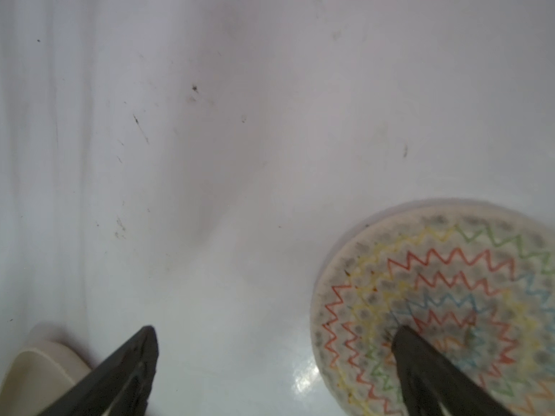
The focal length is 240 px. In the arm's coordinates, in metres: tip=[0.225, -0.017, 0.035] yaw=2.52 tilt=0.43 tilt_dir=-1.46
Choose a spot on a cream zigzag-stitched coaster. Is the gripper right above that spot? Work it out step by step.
Cream zigzag-stitched coaster: at (459, 298)
Going straight down, the gripper lands at: (284, 305)
Offset right in the picture ≈ 0.069 m
Offset up in the picture ≈ 0.016 m
Picture right, in the arm's axes = (cos(yaw), sin(yaw)) = (cos(2.52), sin(2.52)) = (-0.813, 0.582)
Picture up, in the arm's axes = (-sin(yaw), cos(yaw)) = (-0.582, -0.813)
Move = offset right × picture right + offset up × picture up = 0.069 × (-0.813, 0.582) + 0.016 × (-0.582, -0.813) = (-0.065, 0.027) m
New position = tip + move = (0.225, -0.017) + (-0.065, 0.027) = (0.160, 0.010) m
Length of the move = √((-0.065)² + 0.027²) = 0.070 m
Lined up (within 0.02 m)? 0.070 ≥ 0.02, so no
